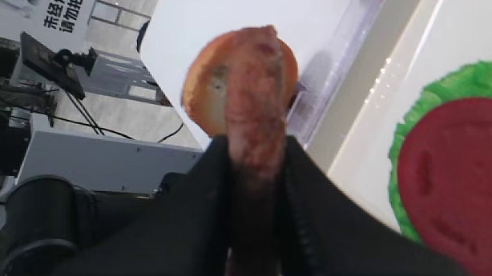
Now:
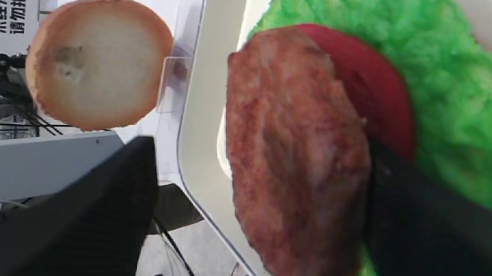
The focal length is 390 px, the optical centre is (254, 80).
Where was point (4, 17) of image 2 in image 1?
[58, 14]
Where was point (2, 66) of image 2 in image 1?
[65, 61]
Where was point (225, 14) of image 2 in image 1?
[364, 66]
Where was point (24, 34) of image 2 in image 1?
[72, 34]
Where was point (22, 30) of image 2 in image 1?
[70, 30]
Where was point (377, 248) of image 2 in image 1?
on the gripper
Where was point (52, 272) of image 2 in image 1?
on the gripper
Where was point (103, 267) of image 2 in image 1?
on the gripper
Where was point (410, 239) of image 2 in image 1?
on the gripper
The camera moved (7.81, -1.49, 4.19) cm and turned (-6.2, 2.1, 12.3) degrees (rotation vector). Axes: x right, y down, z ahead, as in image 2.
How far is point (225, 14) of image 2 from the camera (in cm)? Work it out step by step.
In image 1: (364, 66)
Lens distortion: small
With the camera's turn undone = (364, 66) rotated by (6.2, -2.1, -12.3) degrees = (340, 2)
Disparity in x = 340 - 225 = 115 px
Pixels from centre = 340 - 254 = 86 px
Depth = (focal length * move right - pixels from centre * move ahead) / disparity = (390 * 7.81 - 86 * 4.19) / 115 = (3045.9 - 360.34) / 115 = 2685.56 / 115 = 23.4 cm
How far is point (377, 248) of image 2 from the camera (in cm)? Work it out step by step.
In image 1: it moves with the camera, so can't triangulate
Depth by eye ≈ 10.2 cm
